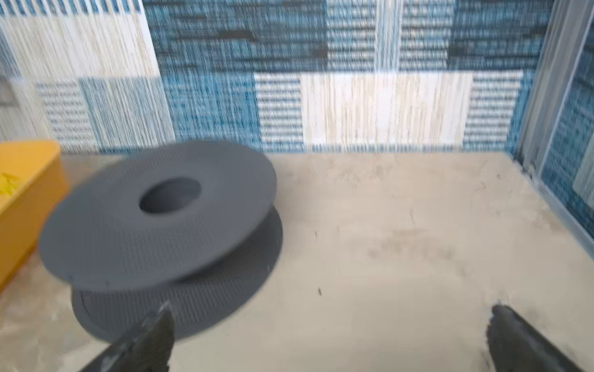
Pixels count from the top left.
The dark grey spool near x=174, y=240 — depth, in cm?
28.0 cm.
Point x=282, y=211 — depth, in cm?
39.7 cm.
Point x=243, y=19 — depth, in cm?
43.9 cm.
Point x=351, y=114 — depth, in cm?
49.2 cm.
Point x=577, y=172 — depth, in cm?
38.9 cm.
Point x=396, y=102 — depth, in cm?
47.2 cm.
